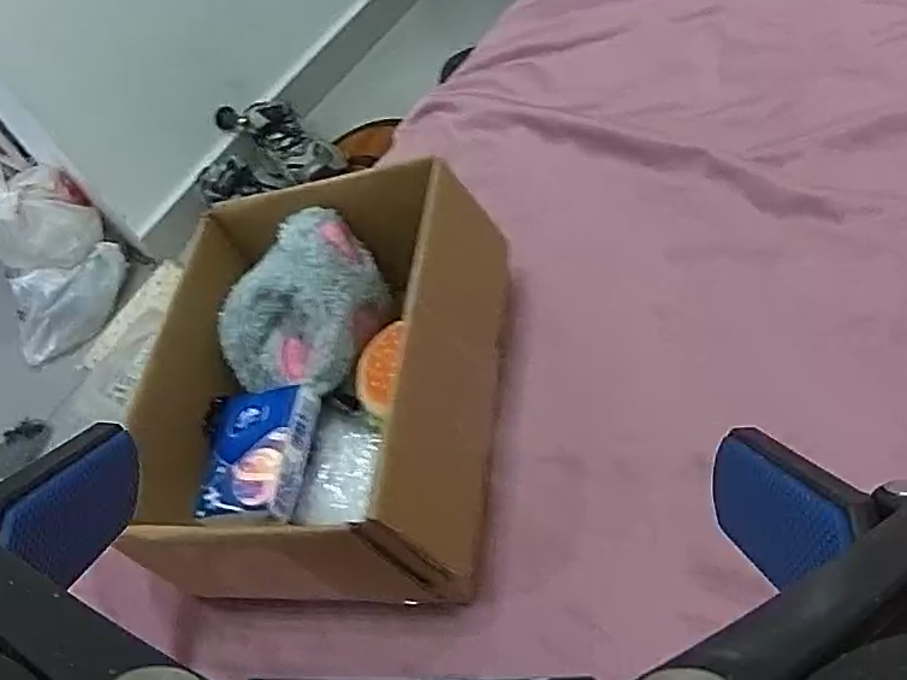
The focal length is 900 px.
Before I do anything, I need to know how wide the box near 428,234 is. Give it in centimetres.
17.5 cm.
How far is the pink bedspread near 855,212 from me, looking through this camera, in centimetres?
40.2 cm.
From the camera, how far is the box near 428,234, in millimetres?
400 mm.
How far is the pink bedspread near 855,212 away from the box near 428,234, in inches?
8.2 in.
